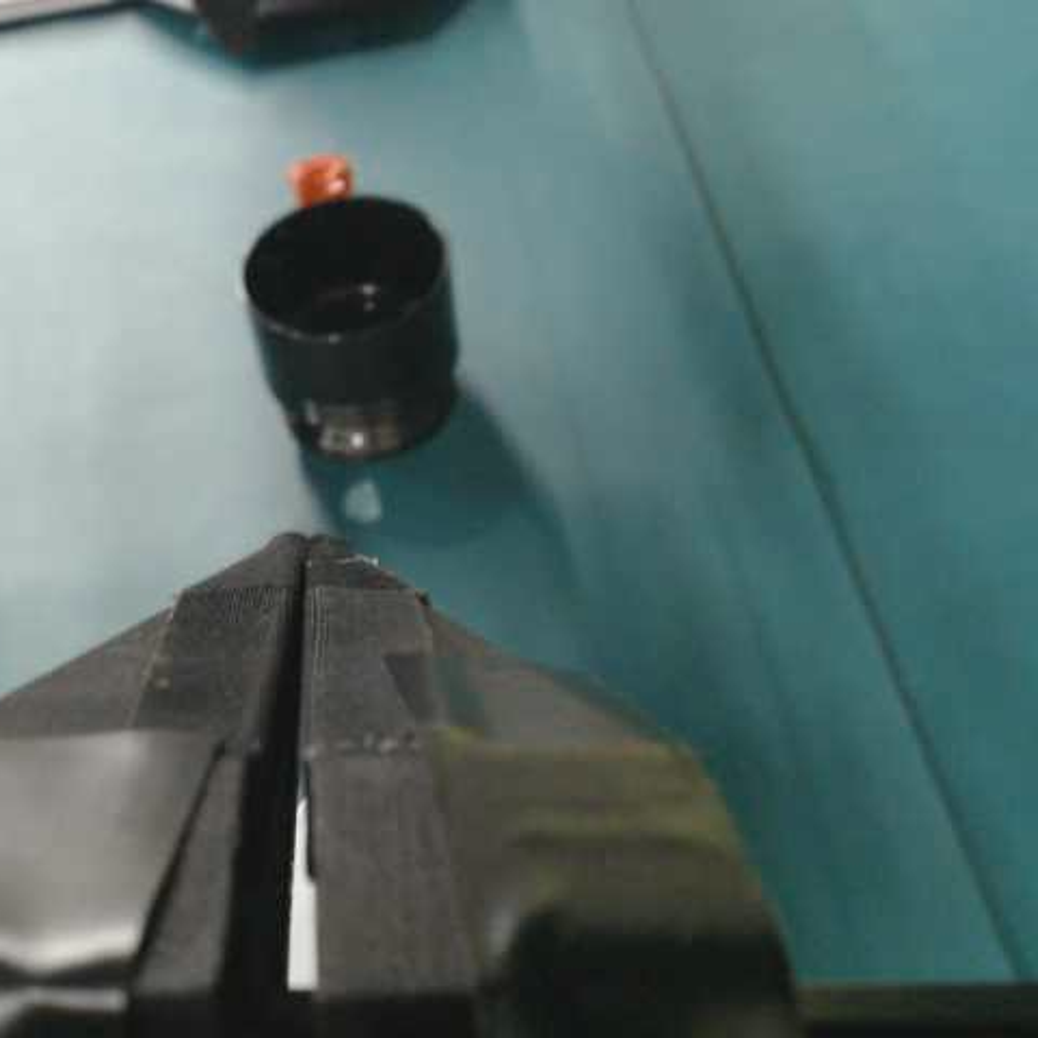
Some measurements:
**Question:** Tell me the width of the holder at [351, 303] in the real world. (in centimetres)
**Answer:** The holder at [351, 303]: about 6.6 cm.

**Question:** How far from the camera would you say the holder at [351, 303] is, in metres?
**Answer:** Its depth is about 0.513 m.

